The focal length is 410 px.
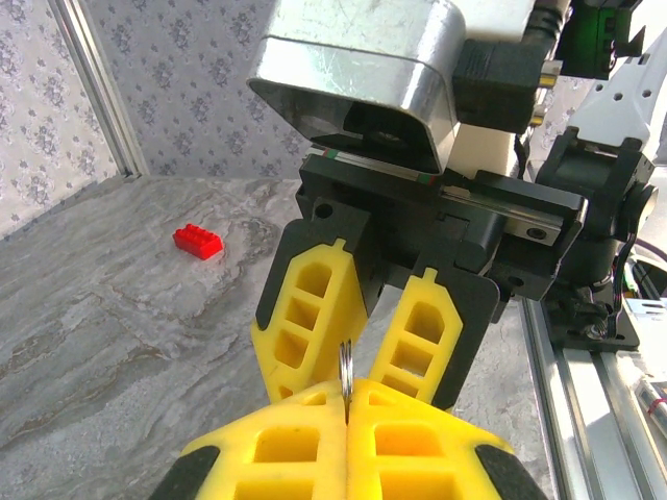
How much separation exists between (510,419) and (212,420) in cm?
23.3

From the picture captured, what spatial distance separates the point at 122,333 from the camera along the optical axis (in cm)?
42.0

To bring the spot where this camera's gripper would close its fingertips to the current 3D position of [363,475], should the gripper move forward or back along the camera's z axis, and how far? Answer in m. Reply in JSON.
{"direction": "back", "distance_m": 0.036}

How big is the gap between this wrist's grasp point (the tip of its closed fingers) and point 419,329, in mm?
44

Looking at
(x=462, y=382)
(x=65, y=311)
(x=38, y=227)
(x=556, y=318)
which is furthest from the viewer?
(x=38, y=227)

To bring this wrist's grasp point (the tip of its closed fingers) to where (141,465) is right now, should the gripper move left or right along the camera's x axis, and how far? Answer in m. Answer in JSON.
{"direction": "left", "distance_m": 0.149}

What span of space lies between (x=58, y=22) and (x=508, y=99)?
0.877m

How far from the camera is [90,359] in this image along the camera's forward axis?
0.394m

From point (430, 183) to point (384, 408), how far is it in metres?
0.079

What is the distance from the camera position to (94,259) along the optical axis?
0.542 m

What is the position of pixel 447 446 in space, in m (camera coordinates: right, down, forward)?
(0.017, 0.031, 0.064)

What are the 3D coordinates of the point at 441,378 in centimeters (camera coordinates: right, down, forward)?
(2.9, 3.6, 11.4)

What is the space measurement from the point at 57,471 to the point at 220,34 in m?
0.636

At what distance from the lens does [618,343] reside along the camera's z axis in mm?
345

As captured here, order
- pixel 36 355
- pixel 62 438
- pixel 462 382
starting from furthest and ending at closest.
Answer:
pixel 36 355, pixel 62 438, pixel 462 382

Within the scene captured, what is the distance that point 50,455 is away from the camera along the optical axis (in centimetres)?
31.5

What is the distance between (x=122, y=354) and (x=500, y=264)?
0.382 metres

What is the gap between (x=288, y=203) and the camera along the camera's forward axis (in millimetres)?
626

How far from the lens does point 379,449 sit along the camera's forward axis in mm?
72

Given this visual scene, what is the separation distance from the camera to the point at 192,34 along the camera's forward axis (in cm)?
68.0

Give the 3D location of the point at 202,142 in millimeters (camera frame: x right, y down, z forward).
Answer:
(-266, -213, 799)

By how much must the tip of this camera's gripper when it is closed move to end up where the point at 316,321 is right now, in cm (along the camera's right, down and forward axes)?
(-0.9, -1.2, 4.3)

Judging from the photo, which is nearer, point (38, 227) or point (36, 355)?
point (36, 355)

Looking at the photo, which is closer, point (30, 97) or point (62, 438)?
point (62, 438)

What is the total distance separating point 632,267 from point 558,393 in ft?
0.677

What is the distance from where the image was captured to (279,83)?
0.285 ft
